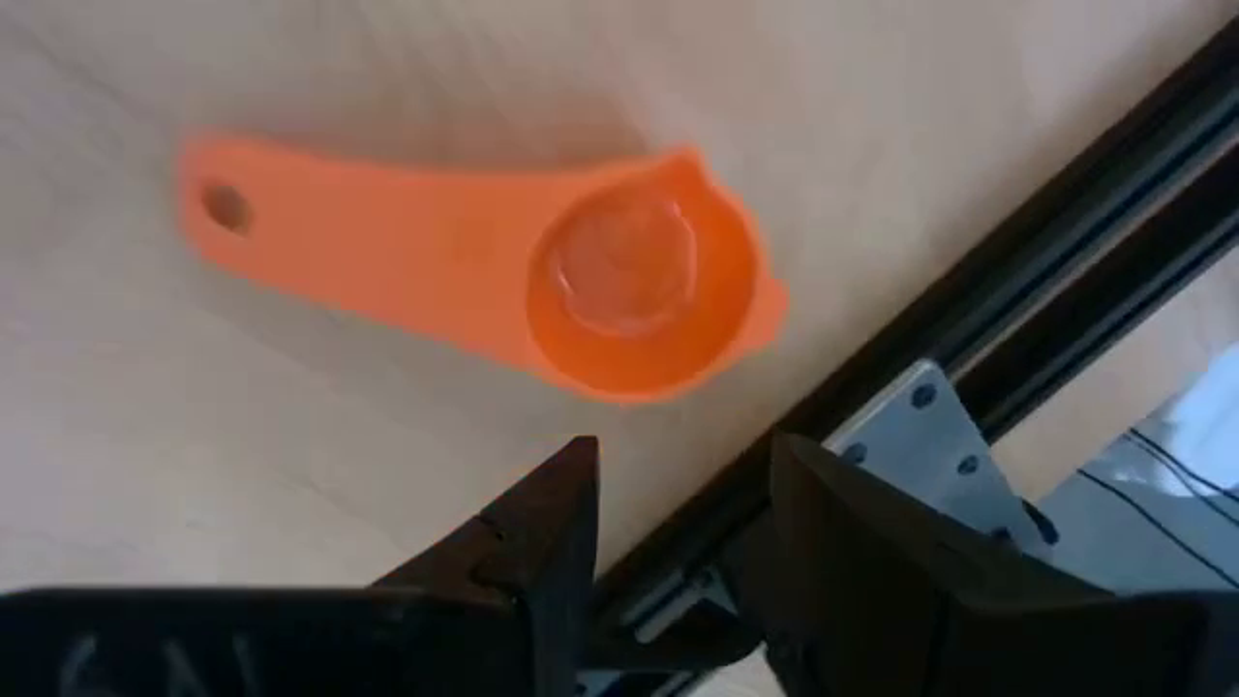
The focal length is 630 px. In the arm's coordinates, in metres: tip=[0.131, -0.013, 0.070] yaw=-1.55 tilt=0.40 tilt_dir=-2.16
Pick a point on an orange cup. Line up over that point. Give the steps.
Orange cup: at (579, 272)
Spot straight below the gripper: (576, 283)
Error right in the image ≈ 0.002 m
Error up in the image ≈ 0.003 m
Image right, in the arm's axes = (cos(yaw), sin(yaw)) = (cos(-1.55), sin(-1.55)) = (0.021, -1.000)
Image up, in the arm's axes = (-sin(yaw), cos(yaw)) = (1.000, 0.021)
Move = error right × image right + error up × image up = 0.002 × (0.021, -1.000) + 0.003 × (1.000, 0.021) = (0.003, -0.002) m
Goal = tip + move = (0.131, -0.013) + (0.003, -0.002) = (0.134, -0.015) m
Distance to move = √(0.003² + (-0.002)²) = 0.004 m
Lined up before the move (within 0.02 m)? 0.004 < 0.02, so yes
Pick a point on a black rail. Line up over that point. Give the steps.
Black rail: at (1046, 333)
Spot straight below the gripper: (576, 283)
Error right in the image ≈ 0.180 m
Error up in the image ≈ -0.048 m
Image right, in the arm's axes = (cos(yaw), sin(yaw)) = (cos(-1.55), sin(-1.55)) = (0.021, -1.000)
Image up, in the arm's axes = (-sin(yaw), cos(yaw)) = (1.000, 0.021)
Move = error right × image right + error up × image up = 0.180 × (0.021, -1.000) + (-0.048) × (1.000, 0.021) = (-0.044, -0.181) m
Goal = tip + move = (0.131, -0.013) + (-0.044, -0.181) = (0.087, -0.194) m
Distance to move = √((-0.044)² + (-0.181)²) = 0.186 m
Lined up before the move (within 0.02 m)? 0.186 ≥ 0.02, so no
